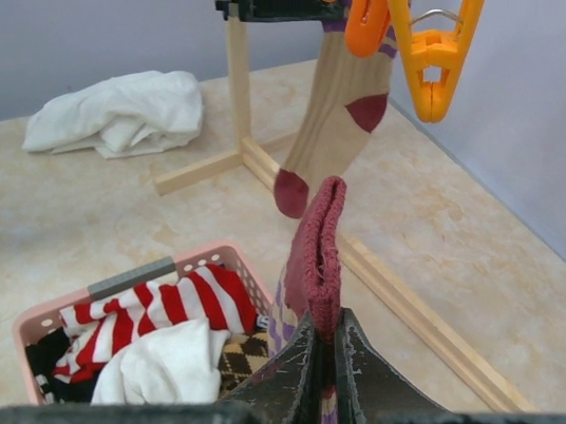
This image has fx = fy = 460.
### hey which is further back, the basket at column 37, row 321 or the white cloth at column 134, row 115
the white cloth

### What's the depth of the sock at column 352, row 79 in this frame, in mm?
around 407 millimetres

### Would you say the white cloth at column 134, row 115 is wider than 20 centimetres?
no

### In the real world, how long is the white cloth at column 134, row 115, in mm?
around 247 millimetres

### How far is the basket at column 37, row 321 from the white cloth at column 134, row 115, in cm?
around 34.6 centimetres

